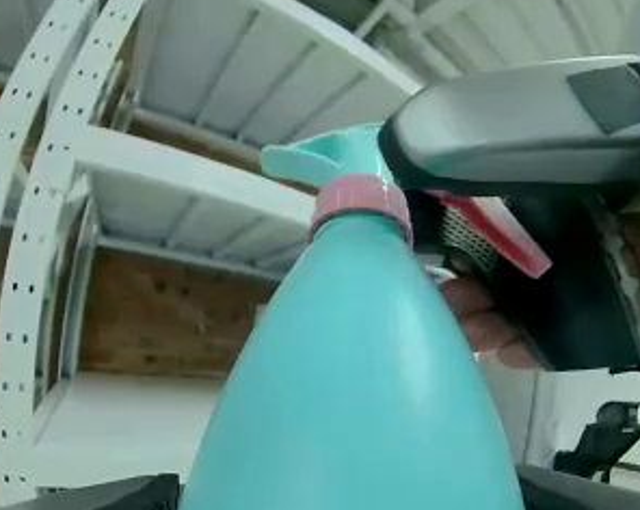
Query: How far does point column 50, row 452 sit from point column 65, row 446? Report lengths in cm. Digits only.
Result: 3.2
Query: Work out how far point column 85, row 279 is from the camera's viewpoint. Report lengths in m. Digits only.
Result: 0.813
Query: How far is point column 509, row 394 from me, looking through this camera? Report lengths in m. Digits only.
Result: 1.385
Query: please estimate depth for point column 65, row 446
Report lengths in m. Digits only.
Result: 0.323
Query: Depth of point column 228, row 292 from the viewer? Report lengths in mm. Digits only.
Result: 1133
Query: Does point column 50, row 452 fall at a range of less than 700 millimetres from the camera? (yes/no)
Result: Yes.
